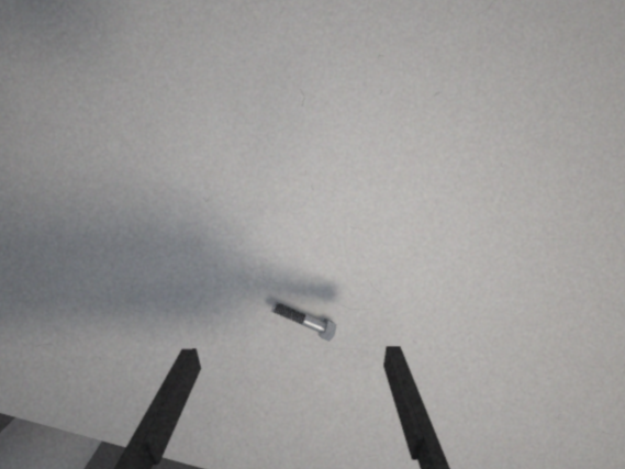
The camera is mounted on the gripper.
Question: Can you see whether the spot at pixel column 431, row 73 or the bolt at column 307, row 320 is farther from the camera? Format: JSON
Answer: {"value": "bolt at column 307, row 320"}

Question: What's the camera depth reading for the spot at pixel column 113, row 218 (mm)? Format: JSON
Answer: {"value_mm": 154}

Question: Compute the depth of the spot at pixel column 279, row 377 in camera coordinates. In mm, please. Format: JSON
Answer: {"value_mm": 207}

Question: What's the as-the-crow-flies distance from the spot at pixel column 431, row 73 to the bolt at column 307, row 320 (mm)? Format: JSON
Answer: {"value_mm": 155}

